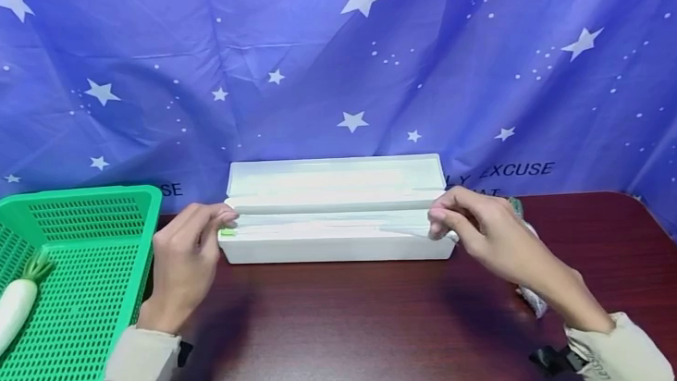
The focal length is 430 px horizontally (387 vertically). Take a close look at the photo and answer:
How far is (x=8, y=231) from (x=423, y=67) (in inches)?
26.43

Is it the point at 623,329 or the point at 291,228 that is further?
the point at 291,228

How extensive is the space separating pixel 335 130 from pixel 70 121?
37.7cm

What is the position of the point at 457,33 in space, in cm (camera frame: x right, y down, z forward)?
(14.9, -22.2, 56.9)

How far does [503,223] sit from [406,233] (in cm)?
20.2

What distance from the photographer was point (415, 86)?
2.040ft

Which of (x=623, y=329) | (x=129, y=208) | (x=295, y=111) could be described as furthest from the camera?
(x=129, y=208)

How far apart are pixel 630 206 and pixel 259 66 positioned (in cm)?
64.7

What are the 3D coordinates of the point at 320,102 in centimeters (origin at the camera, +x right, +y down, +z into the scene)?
(-2.7, -13.5, 59.9)

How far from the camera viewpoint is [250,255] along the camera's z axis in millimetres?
630

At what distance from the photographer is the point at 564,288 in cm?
39.8

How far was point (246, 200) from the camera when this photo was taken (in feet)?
2.13

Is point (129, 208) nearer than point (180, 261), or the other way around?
point (180, 261)

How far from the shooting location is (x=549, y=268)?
0.41 metres

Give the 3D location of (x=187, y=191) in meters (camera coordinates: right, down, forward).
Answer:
(-0.264, 0.002, 0.725)

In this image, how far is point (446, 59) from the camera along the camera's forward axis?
604 mm

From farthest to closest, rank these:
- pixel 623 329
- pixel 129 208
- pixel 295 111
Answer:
pixel 129 208 > pixel 295 111 > pixel 623 329

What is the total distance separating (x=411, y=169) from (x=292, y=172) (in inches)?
7.41

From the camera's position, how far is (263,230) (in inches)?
24.20

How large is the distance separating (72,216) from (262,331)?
373 millimetres

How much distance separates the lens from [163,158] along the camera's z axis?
657mm

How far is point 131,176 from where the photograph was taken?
0.67 m
